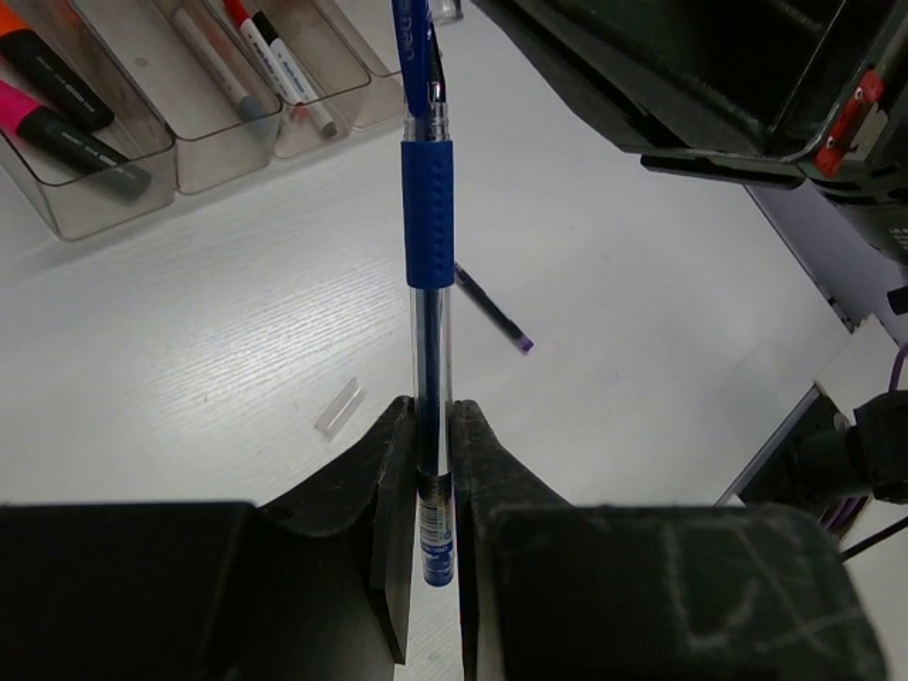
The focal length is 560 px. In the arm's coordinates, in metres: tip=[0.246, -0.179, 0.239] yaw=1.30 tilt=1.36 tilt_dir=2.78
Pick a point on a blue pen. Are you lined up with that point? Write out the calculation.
Blue pen: pixel (429, 213)
Spot straight below the gripper: (301, 524)
Gap right in the image ~ -0.021 m, ignoring height (the point only appears right of the landing spot because of the viewpoint)
Gap up in the image ~ 0.021 m
Image right, in the arm's axes = (cos(yaw), sin(yaw)) = (cos(1.30), sin(1.30)) = (0.267, 0.964)
Image up, in the arm's axes = (-sin(yaw), cos(yaw)) = (-0.964, 0.267)
Move = gap right * image right + gap up * image up = -0.021 * (0.267, 0.964) + 0.021 * (-0.964, 0.267) = (-0.026, -0.015) m
Target = tip + move = (0.246, -0.179) + (-0.026, -0.015) = (0.220, -0.194) m
Length of the move = sqrt((-0.026)**2 + (-0.015)**2) = 0.030 m
Lined up (within 0.02 m)? 0.030 >= 0.02, so no
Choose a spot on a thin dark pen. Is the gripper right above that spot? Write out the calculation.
Thin dark pen: pixel (493, 307)
Spot straight below the gripper: (301, 524)
Gap right in the image ~ 0.133 m
Gap up in the image ~ 0.177 m
Image right, in the arm's axes = (cos(yaw), sin(yaw)) = (cos(1.30), sin(1.30)) = (0.267, 0.964)
Image up, in the arm's axes = (-sin(yaw), cos(yaw)) = (-0.964, 0.267)
Move = gap right * image right + gap up * image up = 0.133 * (0.267, 0.964) + 0.177 * (-0.964, 0.267) = (-0.135, 0.175) m
Target = tip + move = (0.246, -0.179) + (-0.135, 0.175) = (0.111, -0.004) m
Length of the move = sqrt((-0.135)**2 + 0.175**2) = 0.221 m
Lined up (within 0.02 m)? 0.221 >= 0.02, so no
